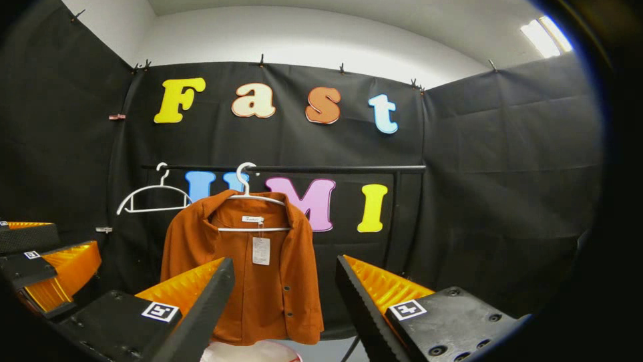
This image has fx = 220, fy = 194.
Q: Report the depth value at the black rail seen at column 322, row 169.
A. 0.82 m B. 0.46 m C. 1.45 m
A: B
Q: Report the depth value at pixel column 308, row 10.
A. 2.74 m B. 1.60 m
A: B
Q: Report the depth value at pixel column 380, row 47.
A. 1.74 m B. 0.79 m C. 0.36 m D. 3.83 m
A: A
